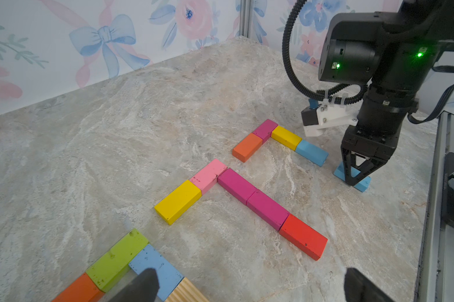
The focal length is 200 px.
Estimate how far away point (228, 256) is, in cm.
25.5
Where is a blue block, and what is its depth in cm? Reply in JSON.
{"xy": [148, 259], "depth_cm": 23.0}
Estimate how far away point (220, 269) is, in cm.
24.5
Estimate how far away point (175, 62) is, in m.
0.565
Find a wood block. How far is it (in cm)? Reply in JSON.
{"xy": [183, 197], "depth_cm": 28.4}
